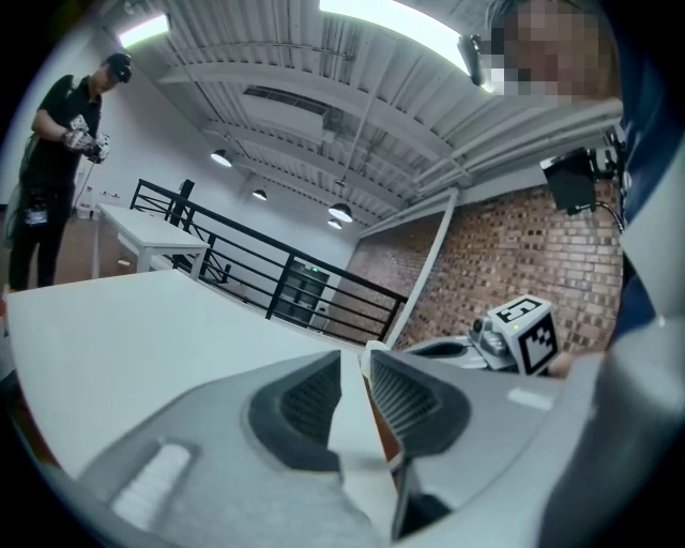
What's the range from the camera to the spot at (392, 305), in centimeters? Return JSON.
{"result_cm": 224}

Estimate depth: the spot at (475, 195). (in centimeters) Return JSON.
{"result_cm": 144}

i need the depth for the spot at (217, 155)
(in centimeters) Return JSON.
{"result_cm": 216}

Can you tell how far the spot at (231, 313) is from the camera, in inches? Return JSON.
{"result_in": 17}

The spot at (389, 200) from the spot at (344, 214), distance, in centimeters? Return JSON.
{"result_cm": 108}

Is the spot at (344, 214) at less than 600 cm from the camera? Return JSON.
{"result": true}

